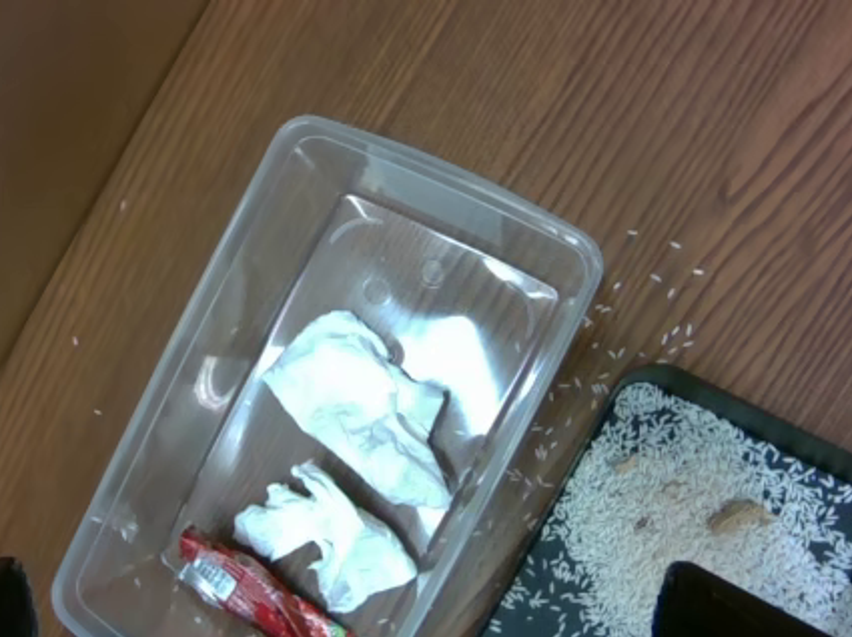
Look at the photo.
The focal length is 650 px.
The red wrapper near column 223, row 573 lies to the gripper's left.
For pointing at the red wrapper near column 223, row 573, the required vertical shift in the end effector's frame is down.
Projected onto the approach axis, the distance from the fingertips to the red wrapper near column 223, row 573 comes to 0.247 meters.
